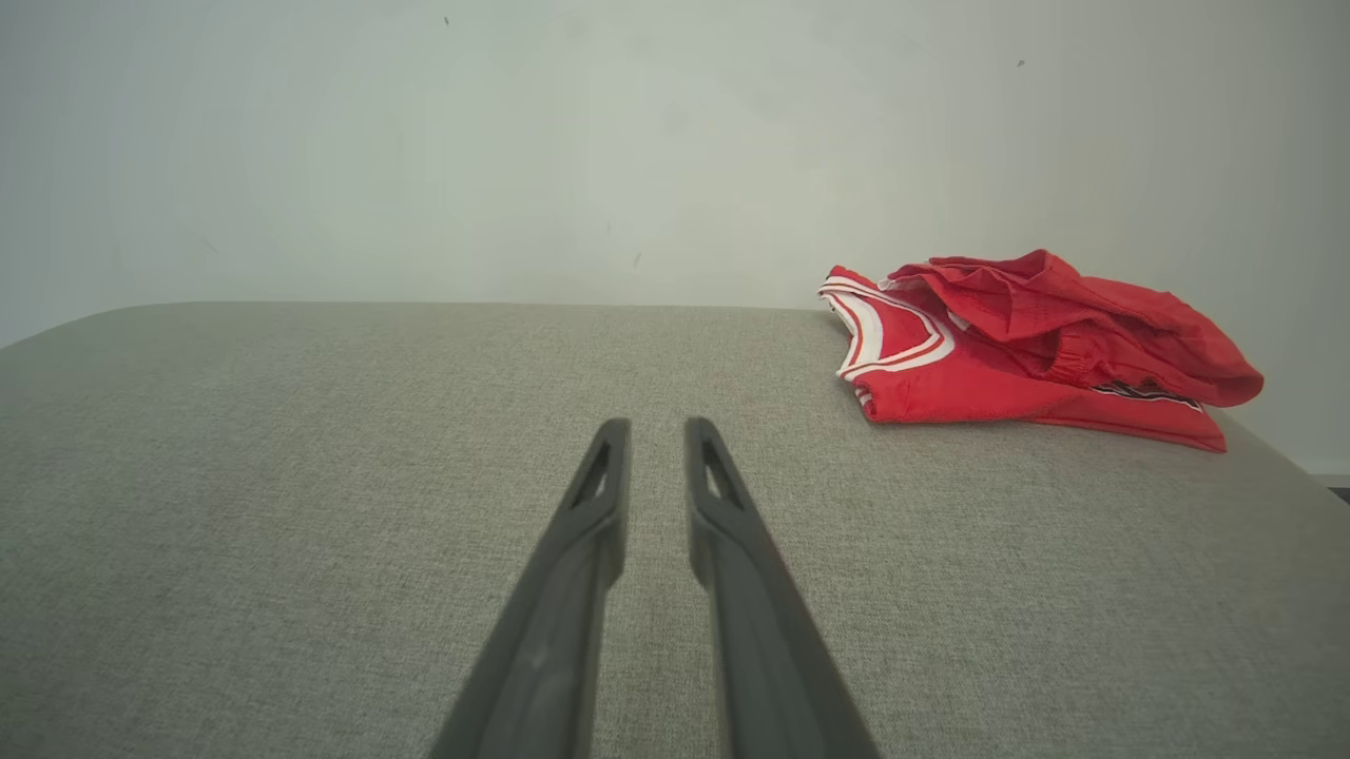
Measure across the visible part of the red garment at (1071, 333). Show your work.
Real size ≈ 5.8 cm
Edge pixels: (1056, 381), (1091, 277)
Apparent size = √((1091 − 1056)² + (381 − 277)²) = 110 px
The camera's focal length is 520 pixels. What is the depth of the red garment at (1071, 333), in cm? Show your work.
Depth = focal length × real size / apparent size = 520 × 5.8 / 110 = 27.4 cm
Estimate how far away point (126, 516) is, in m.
0.225
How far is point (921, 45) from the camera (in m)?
0.451
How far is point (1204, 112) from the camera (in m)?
0.445
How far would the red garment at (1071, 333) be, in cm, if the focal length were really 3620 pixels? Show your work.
Depth = focal length × real size / apparent size = 3620 × 5.8 / 110 = 190.9 cm
